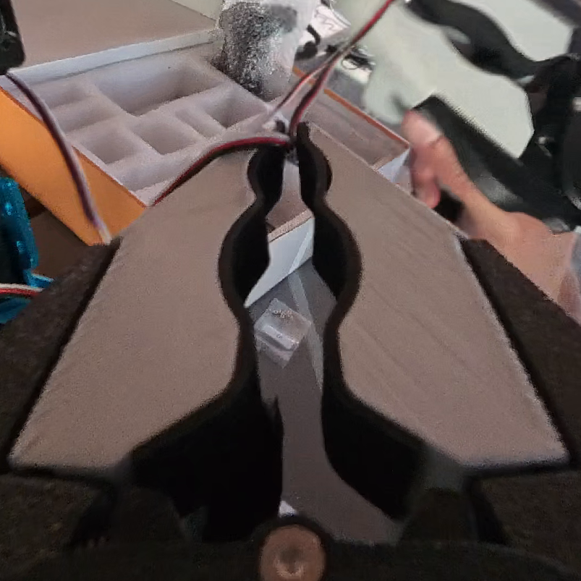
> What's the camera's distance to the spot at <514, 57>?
0.209 metres.
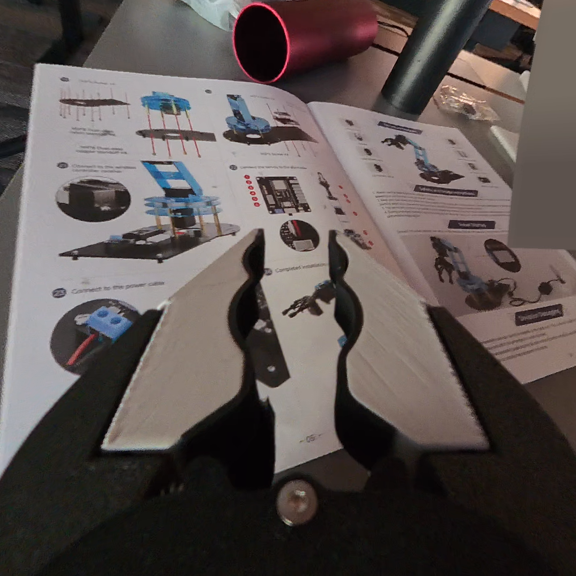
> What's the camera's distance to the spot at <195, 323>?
0.090 metres.
